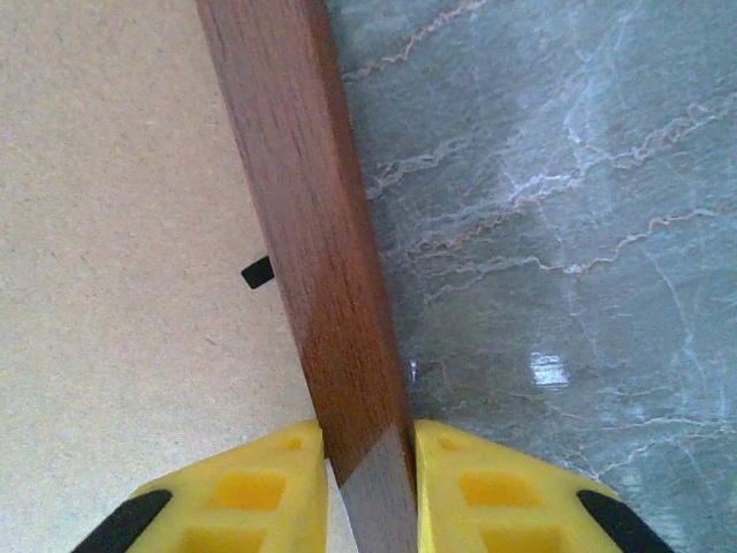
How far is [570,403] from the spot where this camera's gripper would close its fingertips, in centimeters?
4.2

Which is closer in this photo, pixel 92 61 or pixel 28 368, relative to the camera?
pixel 92 61

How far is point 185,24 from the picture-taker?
2.97 inches

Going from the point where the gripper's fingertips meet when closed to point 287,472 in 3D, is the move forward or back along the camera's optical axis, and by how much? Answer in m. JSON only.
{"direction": "back", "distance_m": 0.024}

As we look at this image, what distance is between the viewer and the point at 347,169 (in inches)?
2.68

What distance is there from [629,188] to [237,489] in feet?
0.269

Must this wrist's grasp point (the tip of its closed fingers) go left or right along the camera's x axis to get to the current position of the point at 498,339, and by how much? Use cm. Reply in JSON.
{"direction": "right", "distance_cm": 2.5}

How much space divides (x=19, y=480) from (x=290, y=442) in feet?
0.308

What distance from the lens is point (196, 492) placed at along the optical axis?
6.3cm

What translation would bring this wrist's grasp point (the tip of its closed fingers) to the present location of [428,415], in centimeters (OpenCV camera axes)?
(1.2, -0.4, 0.6)

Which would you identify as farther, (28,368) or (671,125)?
(28,368)

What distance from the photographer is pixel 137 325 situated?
9.9 cm

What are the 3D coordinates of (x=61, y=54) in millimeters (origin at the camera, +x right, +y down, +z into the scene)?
(-55, -39, 79)

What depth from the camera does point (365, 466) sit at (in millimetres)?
88

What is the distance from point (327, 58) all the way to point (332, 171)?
0.016m

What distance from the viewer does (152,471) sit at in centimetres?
11.5

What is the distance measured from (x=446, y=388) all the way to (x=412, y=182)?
0.045 m

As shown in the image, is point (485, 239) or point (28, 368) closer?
point (485, 239)

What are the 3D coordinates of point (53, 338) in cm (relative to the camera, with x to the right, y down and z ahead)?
(-7.3, 1.5, 10.2)

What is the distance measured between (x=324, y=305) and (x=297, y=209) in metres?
0.017

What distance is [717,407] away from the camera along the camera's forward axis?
0.298 feet

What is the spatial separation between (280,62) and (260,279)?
0.139 feet

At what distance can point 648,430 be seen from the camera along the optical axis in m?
0.095

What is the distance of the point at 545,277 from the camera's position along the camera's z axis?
0.278 feet

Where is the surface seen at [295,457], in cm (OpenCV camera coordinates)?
(-1.3, 3.0, 7.3)
